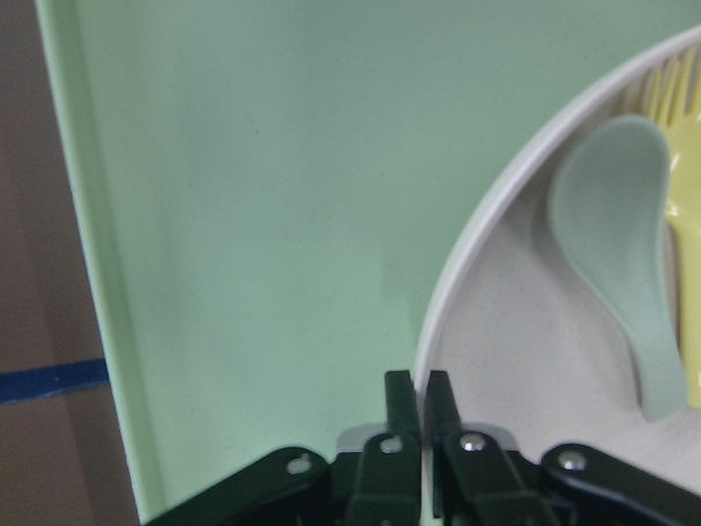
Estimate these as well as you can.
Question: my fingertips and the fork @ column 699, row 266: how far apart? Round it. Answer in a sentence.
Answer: It's 11 cm.

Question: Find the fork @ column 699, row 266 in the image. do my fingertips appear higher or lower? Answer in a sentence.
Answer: In the image, the fingertips appear lower than the fork @ column 699, row 266.

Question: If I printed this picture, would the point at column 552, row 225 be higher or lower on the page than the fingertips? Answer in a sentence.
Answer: In the picture, the point at column 552, row 225 appears higher than the fingertips.

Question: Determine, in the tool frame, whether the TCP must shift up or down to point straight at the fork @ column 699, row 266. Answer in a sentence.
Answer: Move the gripper up.

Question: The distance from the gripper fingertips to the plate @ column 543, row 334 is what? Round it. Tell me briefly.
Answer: 5 cm away.

